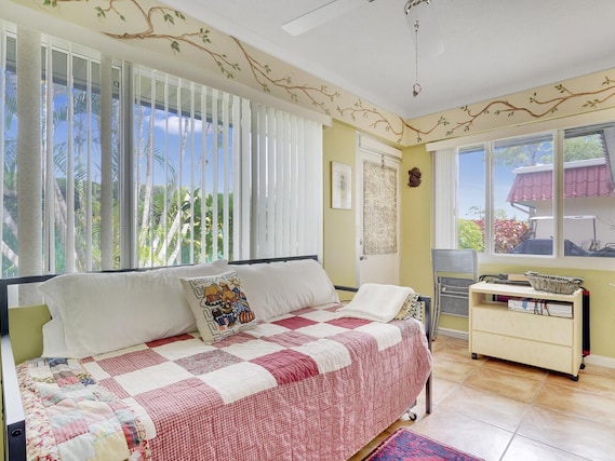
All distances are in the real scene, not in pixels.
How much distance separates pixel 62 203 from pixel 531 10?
2998 millimetres

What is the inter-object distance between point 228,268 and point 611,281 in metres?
3.25

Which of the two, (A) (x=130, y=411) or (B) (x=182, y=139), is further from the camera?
(B) (x=182, y=139)

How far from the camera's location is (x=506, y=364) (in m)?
3.03

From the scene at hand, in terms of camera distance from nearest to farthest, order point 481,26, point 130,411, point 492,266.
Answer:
point 130,411 → point 481,26 → point 492,266

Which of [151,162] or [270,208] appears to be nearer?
[151,162]

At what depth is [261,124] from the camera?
258cm

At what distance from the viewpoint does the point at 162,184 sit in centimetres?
201

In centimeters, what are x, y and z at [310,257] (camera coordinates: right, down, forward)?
(3, 23, 289)

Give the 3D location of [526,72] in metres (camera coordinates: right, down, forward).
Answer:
(2.02, -1.45, 3.08)

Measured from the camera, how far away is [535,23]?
2.30 meters

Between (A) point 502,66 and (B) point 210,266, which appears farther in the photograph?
(A) point 502,66

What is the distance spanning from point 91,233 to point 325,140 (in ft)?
6.89

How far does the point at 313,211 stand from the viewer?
2.99 metres

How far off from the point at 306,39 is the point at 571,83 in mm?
2457

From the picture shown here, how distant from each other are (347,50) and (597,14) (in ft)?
5.46

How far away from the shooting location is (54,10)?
5.33 feet

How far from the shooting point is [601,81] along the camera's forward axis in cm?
290

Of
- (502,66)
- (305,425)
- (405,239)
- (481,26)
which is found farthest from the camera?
(405,239)

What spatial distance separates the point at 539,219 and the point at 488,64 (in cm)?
159

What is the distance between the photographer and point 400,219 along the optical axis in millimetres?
4244

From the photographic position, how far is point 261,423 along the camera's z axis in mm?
1245

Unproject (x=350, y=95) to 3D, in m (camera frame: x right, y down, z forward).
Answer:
(0.43, -1.36, 3.36)
